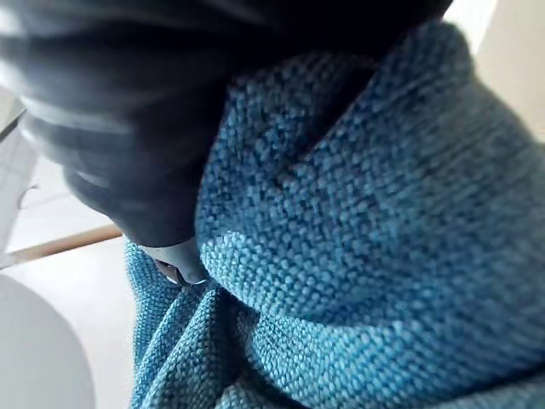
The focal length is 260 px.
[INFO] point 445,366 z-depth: 52 mm
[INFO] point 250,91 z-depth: 50 mm
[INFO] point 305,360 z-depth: 61 mm
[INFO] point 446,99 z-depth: 50 mm
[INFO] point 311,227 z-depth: 56 mm
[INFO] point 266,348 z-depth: 62 mm
